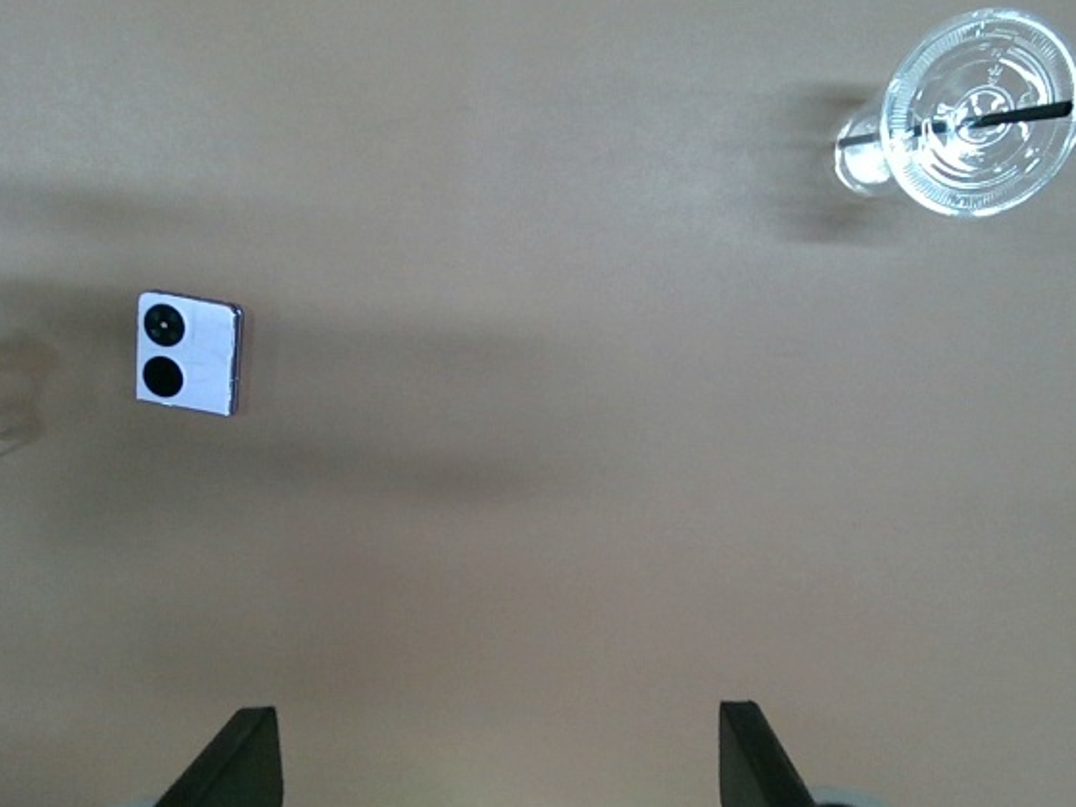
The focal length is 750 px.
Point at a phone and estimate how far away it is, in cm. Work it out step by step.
Position in the image: (189, 355)
Opposite edges: (184, 407), (191, 297)
Span in the image = √((191 - 184)² + (407 - 297)²) = 110 px
True span ≈ 8.4 cm
Distance from the camera = focal length × true span / span in the image = 750 × 8.4 / 110 = 57.3 cm
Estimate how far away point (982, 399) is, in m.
0.54
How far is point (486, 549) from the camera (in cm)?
60.0
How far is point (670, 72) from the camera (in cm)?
50.1
